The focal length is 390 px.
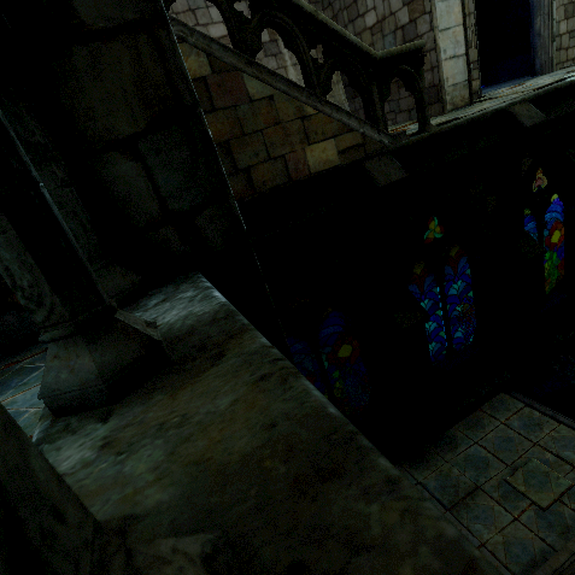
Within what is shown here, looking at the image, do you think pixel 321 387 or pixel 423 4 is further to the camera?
pixel 321 387

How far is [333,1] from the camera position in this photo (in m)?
10.7

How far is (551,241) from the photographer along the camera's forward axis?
28.8 meters

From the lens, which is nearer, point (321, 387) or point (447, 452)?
point (447, 452)

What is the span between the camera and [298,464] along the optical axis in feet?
2.29

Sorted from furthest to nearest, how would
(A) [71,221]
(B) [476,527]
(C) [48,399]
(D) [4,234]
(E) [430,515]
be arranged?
1. (B) [476,527]
2. (A) [71,221]
3. (C) [48,399]
4. (D) [4,234]
5. (E) [430,515]

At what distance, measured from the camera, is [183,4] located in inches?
394

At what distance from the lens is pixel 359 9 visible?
988 centimetres

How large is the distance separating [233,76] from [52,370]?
4.99m

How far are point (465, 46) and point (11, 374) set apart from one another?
32.9 ft

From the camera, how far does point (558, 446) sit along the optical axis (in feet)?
23.3

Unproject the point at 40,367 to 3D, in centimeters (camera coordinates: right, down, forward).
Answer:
(-257, 85, 415)

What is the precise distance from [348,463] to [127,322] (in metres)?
0.84

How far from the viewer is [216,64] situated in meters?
5.10

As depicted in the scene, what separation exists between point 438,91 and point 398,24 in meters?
1.79

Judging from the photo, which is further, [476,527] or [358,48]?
[476,527]

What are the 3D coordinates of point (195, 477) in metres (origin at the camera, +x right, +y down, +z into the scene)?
(-0.18, 0.38, 0.75)

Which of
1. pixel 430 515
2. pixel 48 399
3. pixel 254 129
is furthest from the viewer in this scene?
pixel 254 129

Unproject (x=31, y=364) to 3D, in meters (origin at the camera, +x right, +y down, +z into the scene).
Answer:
(-2.74, 0.86, 4.30)

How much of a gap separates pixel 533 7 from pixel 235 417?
565 inches

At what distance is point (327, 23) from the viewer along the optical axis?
5.51m

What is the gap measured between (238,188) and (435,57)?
5.91 metres

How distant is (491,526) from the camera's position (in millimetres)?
6199
